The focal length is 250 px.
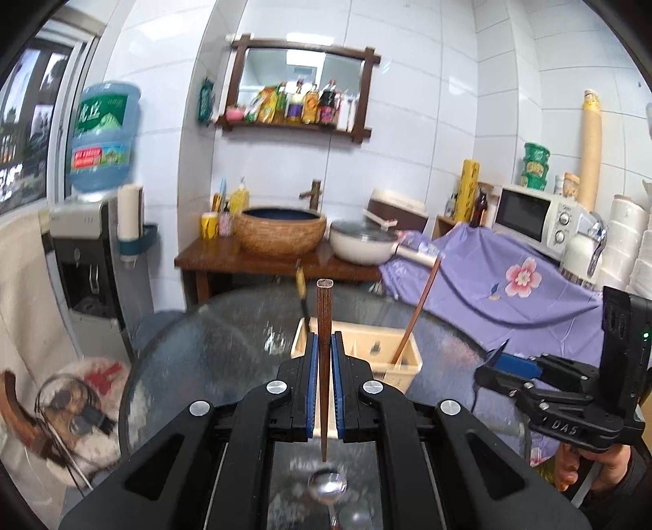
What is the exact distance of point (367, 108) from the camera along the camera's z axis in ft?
3.546

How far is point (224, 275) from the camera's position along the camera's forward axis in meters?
1.057

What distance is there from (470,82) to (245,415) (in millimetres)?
1827

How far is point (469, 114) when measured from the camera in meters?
1.118

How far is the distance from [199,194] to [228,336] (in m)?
0.805

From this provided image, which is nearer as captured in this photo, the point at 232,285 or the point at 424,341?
the point at 424,341

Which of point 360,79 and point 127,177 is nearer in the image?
point 127,177

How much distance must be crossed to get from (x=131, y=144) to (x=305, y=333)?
0.981 meters

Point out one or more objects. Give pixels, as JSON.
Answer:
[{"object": "brown wooden chopstick", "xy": [324, 326]}]

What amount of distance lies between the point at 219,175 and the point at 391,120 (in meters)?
0.944

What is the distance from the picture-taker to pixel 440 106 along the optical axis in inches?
43.10

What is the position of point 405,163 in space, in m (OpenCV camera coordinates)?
(0.436, -0.603, 1.223)

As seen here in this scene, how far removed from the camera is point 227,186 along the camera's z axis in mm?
1149

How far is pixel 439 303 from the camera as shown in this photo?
2.803 ft

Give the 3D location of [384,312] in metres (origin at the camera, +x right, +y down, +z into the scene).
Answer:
(0.161, 0.104, 0.664)

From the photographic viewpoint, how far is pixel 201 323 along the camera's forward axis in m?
0.503

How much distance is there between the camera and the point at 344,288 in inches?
30.64

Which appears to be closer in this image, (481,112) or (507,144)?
(507,144)
